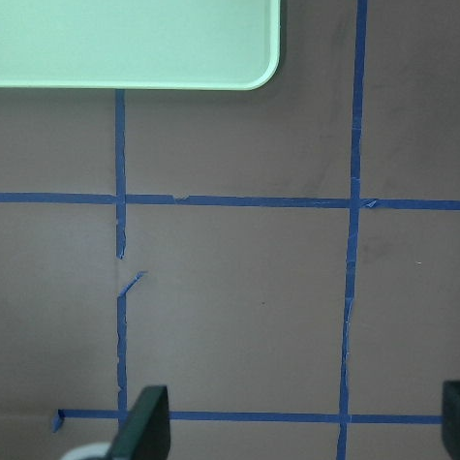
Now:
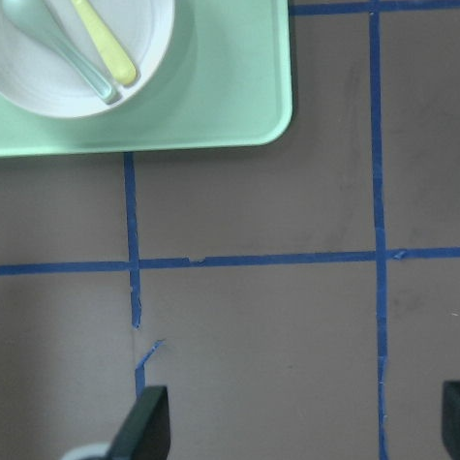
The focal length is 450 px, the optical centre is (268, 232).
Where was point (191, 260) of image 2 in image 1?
[175, 198]
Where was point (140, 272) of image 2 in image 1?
[126, 206]
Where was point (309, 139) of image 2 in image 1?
[293, 88]
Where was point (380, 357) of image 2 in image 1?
[347, 299]
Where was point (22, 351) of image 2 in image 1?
[11, 274]
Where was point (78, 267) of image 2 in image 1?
[68, 198]
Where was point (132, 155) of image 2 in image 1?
[123, 93]
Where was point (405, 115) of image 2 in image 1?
[386, 71]
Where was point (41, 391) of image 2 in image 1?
[27, 314]
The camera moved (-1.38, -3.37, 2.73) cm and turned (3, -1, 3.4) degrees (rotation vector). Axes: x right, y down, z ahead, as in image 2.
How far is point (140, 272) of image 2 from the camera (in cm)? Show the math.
In image 1: (126, 206)
Lens distortion: small
With the camera's turn undone = (126, 206) rotated by (-3, 1, -3.4) degrees = (134, 238)
Disparity in y = 238 - 272 = -34 px
Pixels from centre = 238 - 232 = 6 px
Depth = (focal length * move down - pixels from centre * move ahead) / disparity = (450 * (-3.37) - 6 * 2.73) / (-34) = (-1516.5 - 16.38) / (-34) = -1532.88 / (-34) = 45.1 cm
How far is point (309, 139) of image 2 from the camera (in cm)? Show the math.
In image 1: (293, 88)
Lens distortion: small
With the camera's turn undone = (293, 88) rotated by (-3, 1, -3.4) degrees = (293, 112)
Disparity in y = 112 - 139 = -27 px
Pixels from centre = 112 - 232 = -120 px
Depth = (focal length * move down - pixels from centre * move ahead) / disparity = (450 * (-3.37) - (-120) * 2.73) / (-27) = (-1516.5 - (-327.6)) / (-27) = -1188.9 / (-27) = 44.0 cm
